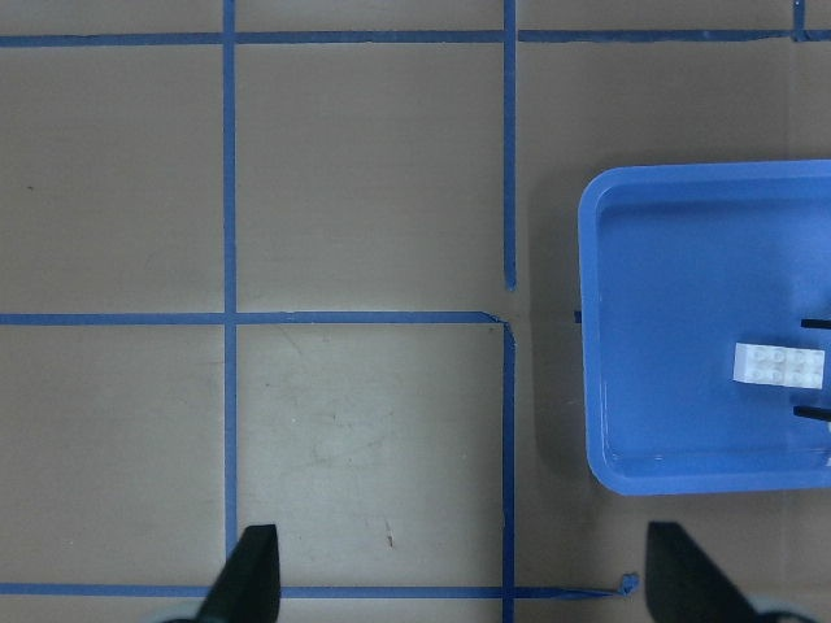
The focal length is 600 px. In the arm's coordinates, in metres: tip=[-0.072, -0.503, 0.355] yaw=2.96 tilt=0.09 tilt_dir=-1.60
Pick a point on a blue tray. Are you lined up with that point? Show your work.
Blue tray: pixel (705, 258)
Spot straight below the gripper: (440, 374)
Error right in the image ≈ 0.227 m
Error up in the image ≈ 0.099 m
Image right, in the arm's axes = (cos(yaw), sin(yaw)) = (cos(2.96), sin(2.96)) = (-0.984, 0.181)
Image up, in the arm's axes = (-sin(yaw), cos(yaw)) = (-0.181, -0.984)
Move = error right × image right + error up × image up = 0.227 × (-0.984, 0.181) + 0.099 × (-0.181, -0.984) = (-0.241, -0.056) m
Goal = tip + move = (-0.072, -0.503) + (-0.241, -0.056) = (-0.313, -0.559) m
Length of the move = √((-0.241)² + (-0.056)²) = 0.247 m
Lined up (within 0.02 m)? 0.247 ≥ 0.02, so no
